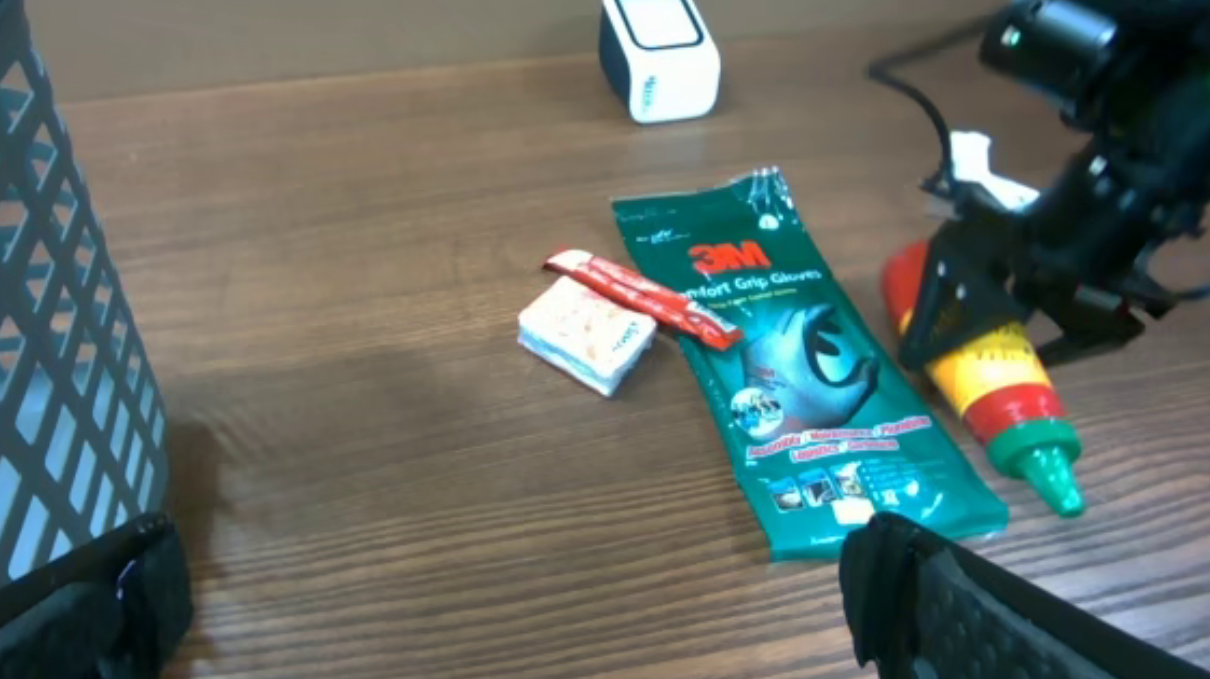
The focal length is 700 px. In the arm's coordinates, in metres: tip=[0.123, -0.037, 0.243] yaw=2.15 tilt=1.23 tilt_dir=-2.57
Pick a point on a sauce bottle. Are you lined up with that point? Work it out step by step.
Sauce bottle: pixel (991, 378)
Spot straight below the gripper: below the picture
Offset right in the picture ≈ 0.250 m
Offset up in the picture ≈ 0.187 m
Picture right, in the arm's axes = (cos(yaw), sin(yaw)) = (cos(2.15), sin(2.15)) = (-0.547, 0.837)
Picture up, in the arm's axes = (-sin(yaw), cos(yaw)) = (-0.837, -0.547)
Move = offset right · picture right + offset up · picture up = 0.250 · (-0.547, 0.837) + 0.187 · (-0.837, -0.547) = (-0.293, 0.107) m
New position = tip + move = (0.123, -0.037) + (-0.293, 0.107) = (-0.170, 0.070) m
Distance to move = √((-0.293)² + 0.107²) = 0.312 m
Lined up (within 0.02 m)? 0.312 ≥ 0.02, so no
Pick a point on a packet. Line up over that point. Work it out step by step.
Packet: pixel (842, 451)
Spot straight below the gripper: below the picture
Offset right in the picture ≈ 0.183 m
Offset up in the picture ≈ 0.173 m
Picture right, in the arm's axes = (cos(yaw), sin(yaw)) = (cos(2.15), sin(2.15)) = (-0.547, 0.837)
Picture up, in the arm's axes = (-sin(yaw), cos(yaw)) = (-0.837, -0.547)
Move = offset right · picture right + offset up · picture up = 0.183 · (-0.547, 0.837) + 0.173 · (-0.837, -0.547) = (-0.245, 0.059) m
New position = tip + move = (0.123, -0.037) + (-0.245, 0.059) = (-0.122, 0.022) m
Distance to move = √((-0.245)² + 0.059²) = 0.252 m
Lined up before the move (within 0.02 m)? 0.252 ≥ 0.02, so no
